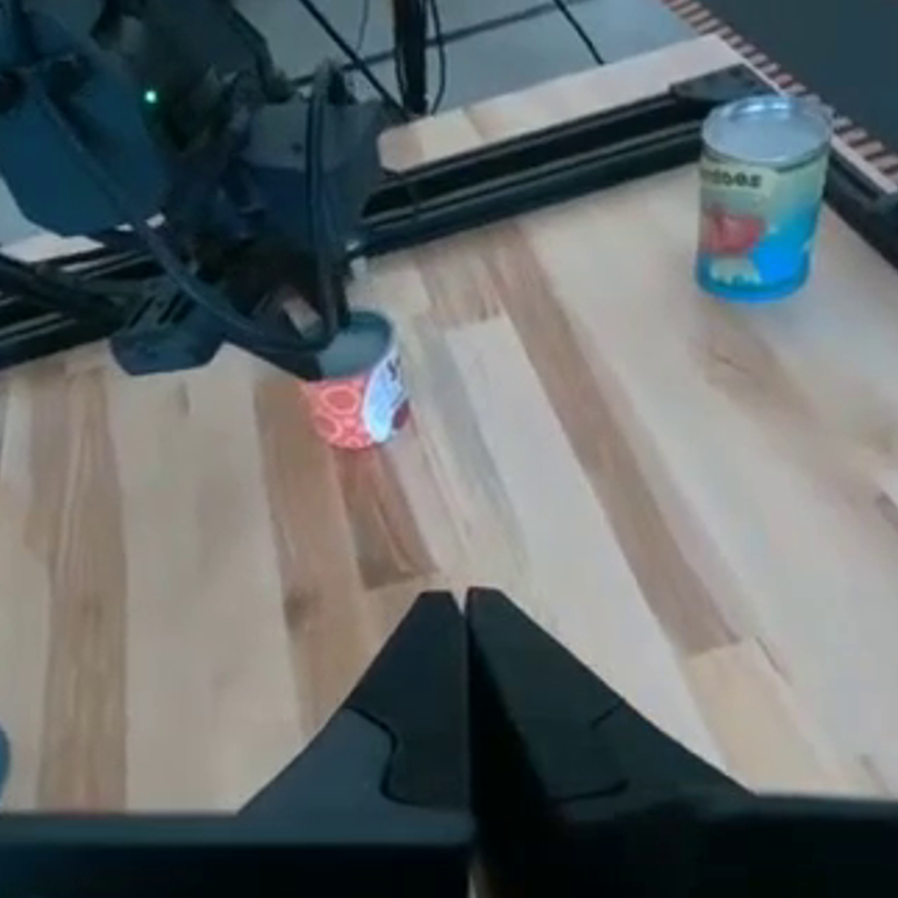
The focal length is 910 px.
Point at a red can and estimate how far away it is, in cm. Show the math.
Pixel: (357, 396)
Edge pixels: (304, 391), (399, 371)
Apparent span = √((399 - 304)² + (391 - 371)²) = 97 px
Physical span ≈ 5.6 cm
Distance = focal length × physical span / apparent span = 910 × 5.6 / 97 = 52.5 cm
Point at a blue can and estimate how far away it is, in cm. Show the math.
Pixel: (765, 165)
Edge pixels: (754, 298), (770, 95)
Apparent span = √((770 - 754)² + (298 - 95)²) = 204 px
Physical span ≈ 11.4 cm
Distance = focal length × physical span / apparent span = 910 × 11.4 / 204 = 50.9 cm
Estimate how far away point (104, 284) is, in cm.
66.6
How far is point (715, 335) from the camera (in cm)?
54.4
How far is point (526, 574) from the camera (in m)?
0.461
